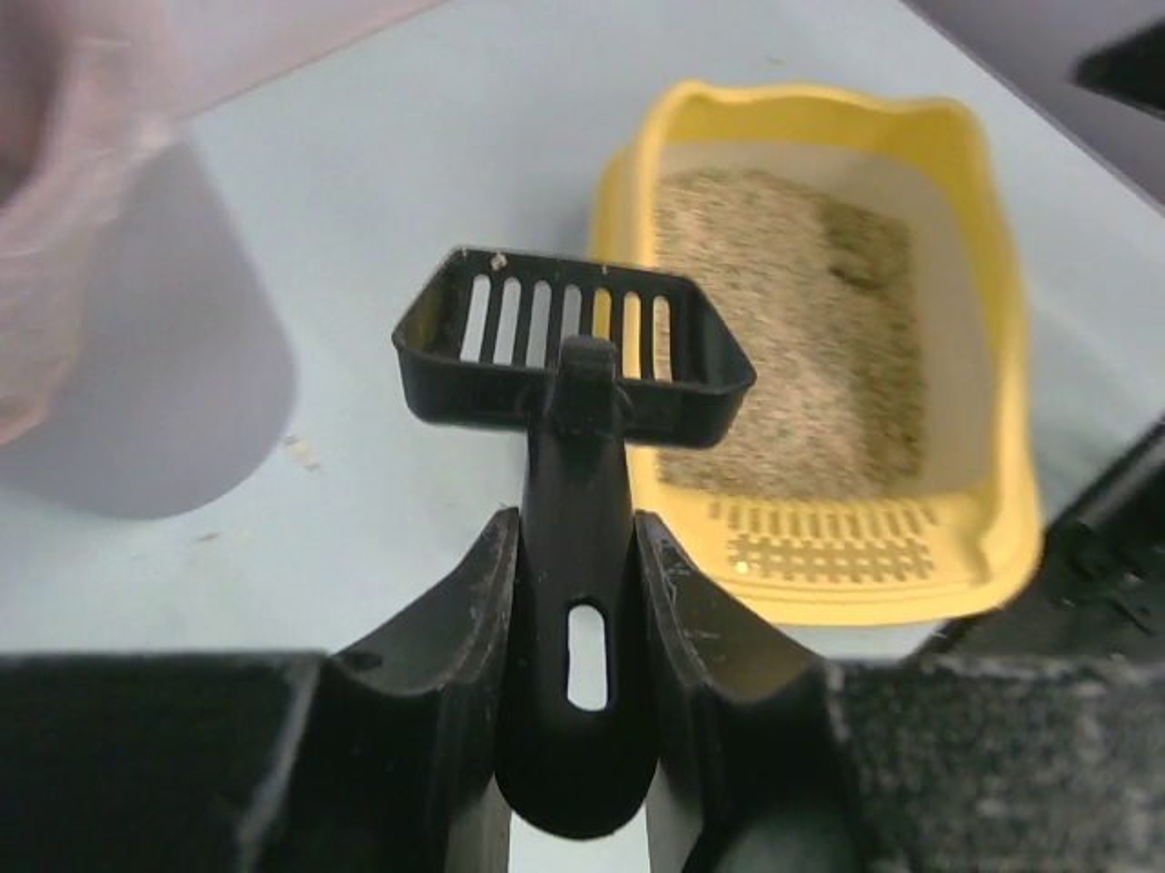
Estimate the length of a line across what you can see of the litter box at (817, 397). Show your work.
Actual size ~ 35.2 cm
Edges: (794, 85), (834, 624)
Size in the image = sqrt((834 - 794)**2 + (624 - 85)**2) = 540 px
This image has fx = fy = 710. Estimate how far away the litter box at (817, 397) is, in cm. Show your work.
Depth = focal length * actual size / size in the image = 710 * 35.2 / 540 = 46.3 cm
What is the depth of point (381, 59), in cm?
65.0
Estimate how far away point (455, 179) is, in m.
0.60
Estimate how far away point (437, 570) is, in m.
0.48
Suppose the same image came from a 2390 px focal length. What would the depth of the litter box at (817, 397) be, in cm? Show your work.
Depth = focal length * actual size / size in the image = 2390 * 35.2 / 540 = 155.8 cm
